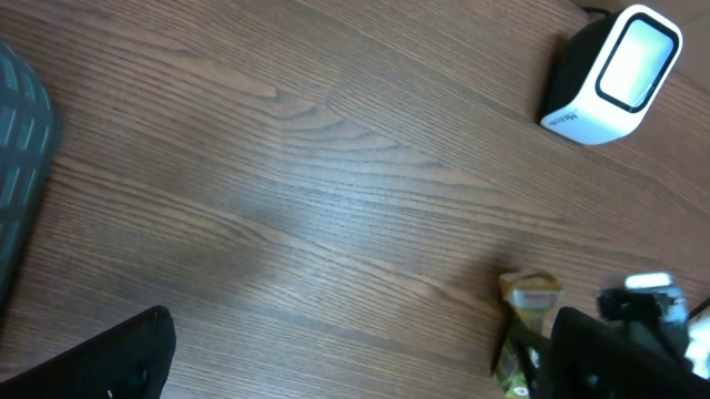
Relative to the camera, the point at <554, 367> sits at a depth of 9 centimetres.
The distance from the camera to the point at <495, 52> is 41 centimetres.
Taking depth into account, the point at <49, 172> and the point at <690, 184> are 75 centimetres apart.
